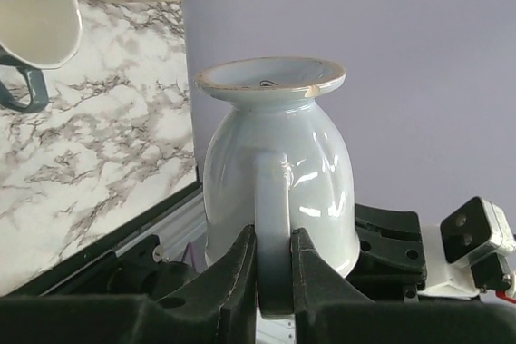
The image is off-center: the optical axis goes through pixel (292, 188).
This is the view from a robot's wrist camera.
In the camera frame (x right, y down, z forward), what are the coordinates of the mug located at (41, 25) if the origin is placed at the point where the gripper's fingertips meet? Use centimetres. (-20.0, -15.2, 14.0)
